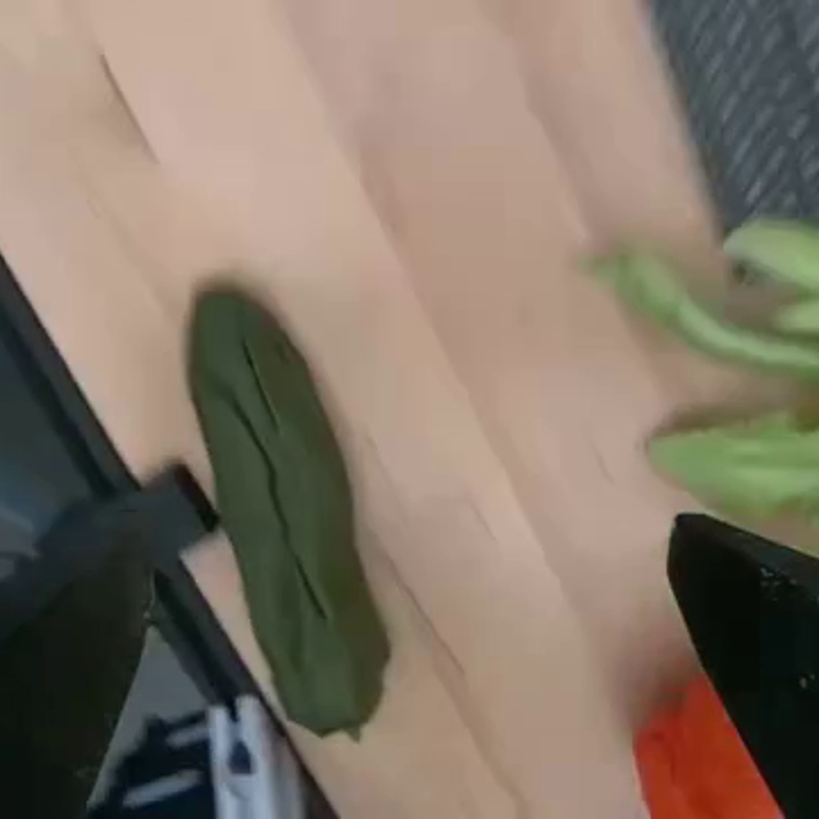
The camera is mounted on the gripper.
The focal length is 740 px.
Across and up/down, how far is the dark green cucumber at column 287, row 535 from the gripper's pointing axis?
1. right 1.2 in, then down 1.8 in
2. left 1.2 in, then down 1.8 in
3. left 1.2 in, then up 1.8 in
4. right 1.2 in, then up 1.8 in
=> 2
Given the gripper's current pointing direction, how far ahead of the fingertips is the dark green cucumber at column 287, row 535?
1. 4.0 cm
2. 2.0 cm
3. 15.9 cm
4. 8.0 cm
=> 4
